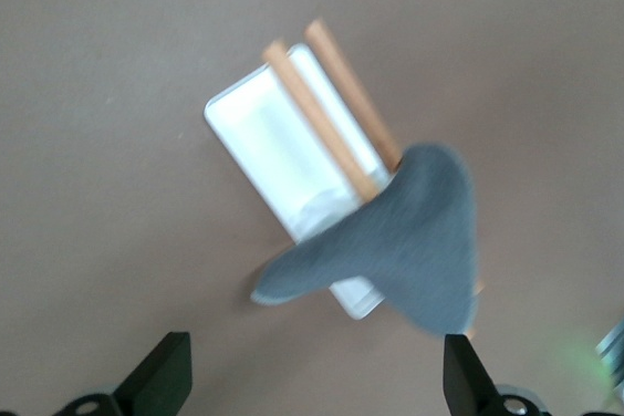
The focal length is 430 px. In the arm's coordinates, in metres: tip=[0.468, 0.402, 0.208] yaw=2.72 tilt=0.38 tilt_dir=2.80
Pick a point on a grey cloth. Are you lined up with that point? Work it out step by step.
Grey cloth: pixel (408, 240)
Spot straight below the gripper: (241, 240)
Offset right in the picture ≈ 0.083 m
Offset up in the picture ≈ 0.018 m
Picture right, in the arm's axes = (cos(yaw), sin(yaw)) = (cos(2.72), sin(2.72)) = (-0.912, 0.409)
Picture up, in the arm's axes = (-sin(yaw), cos(yaw)) = (-0.409, -0.912)
Move = offset right * picture right + offset up * picture up = 0.083 * (-0.912, 0.409) + 0.018 * (-0.409, -0.912) = (-0.083, 0.018) m
New position = tip + move = (0.468, 0.402) + (-0.083, 0.018) = (0.385, 0.420) m
Length of the move = sqrt((-0.083)^2 + 0.018^2) = 0.085 m
Lined up (within 0.02 m)? 0.085 >= 0.02, so no
